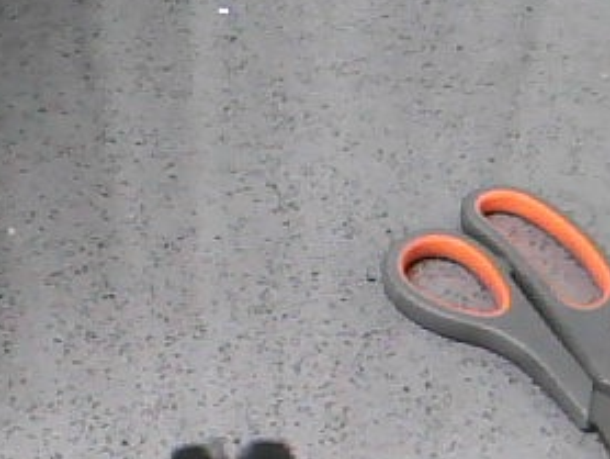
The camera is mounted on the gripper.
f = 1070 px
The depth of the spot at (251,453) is 10.9 centimeters.
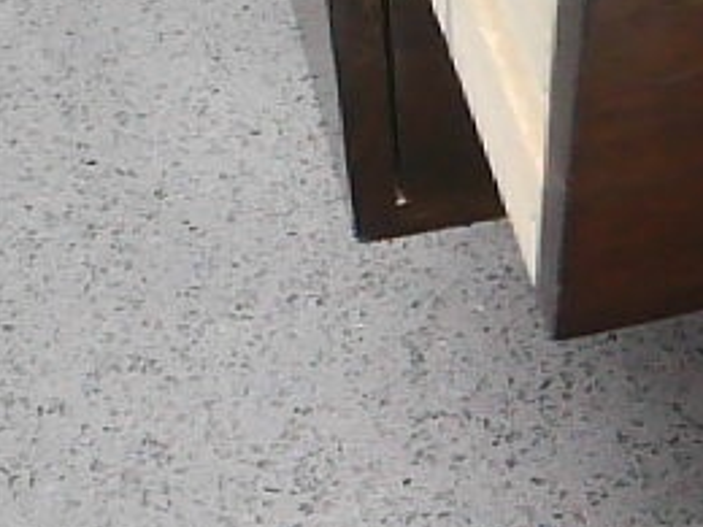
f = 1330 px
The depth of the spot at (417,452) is 31.2 centimeters.
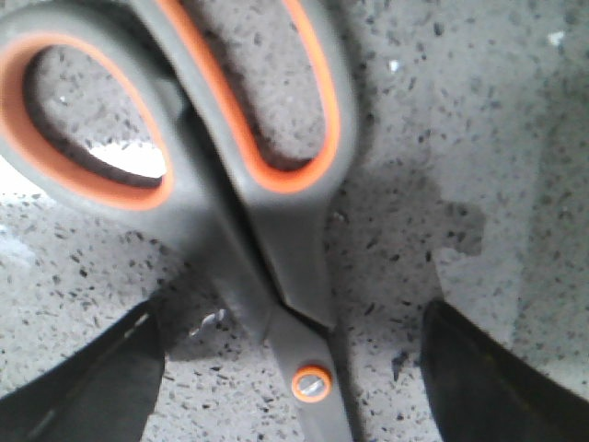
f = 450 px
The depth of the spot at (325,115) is 10.1 centimeters.
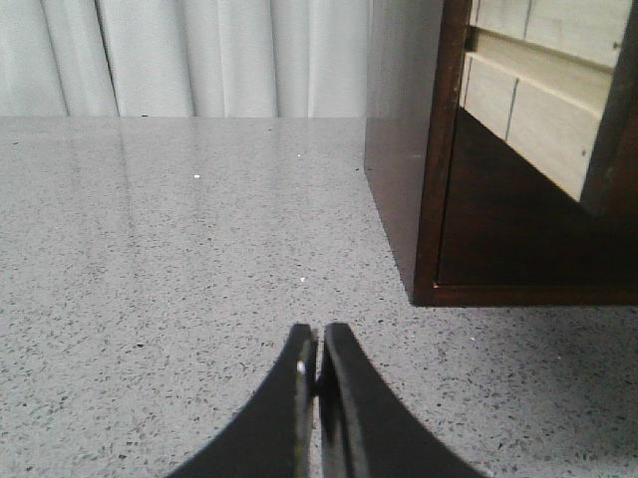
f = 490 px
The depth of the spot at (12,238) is 35.8 centimeters.
